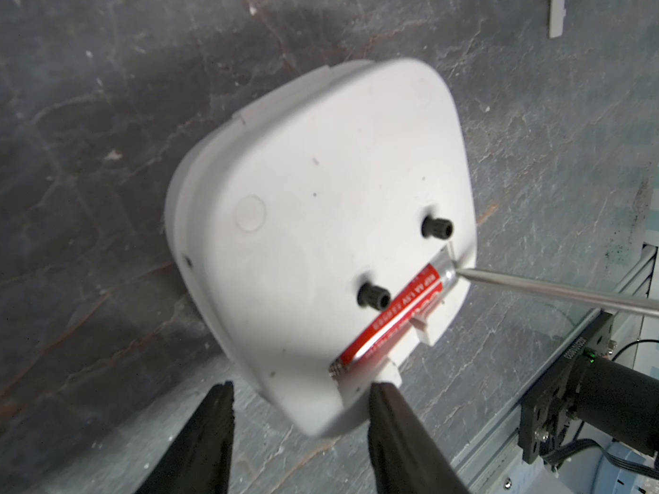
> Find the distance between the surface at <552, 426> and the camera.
32.8 centimetres
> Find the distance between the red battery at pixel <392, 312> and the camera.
10.5 centimetres
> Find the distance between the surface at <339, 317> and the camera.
9.2 centimetres
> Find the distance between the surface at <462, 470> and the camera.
26.0 centimetres
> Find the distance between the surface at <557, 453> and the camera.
37.3 centimetres
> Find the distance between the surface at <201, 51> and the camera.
8.4 centimetres
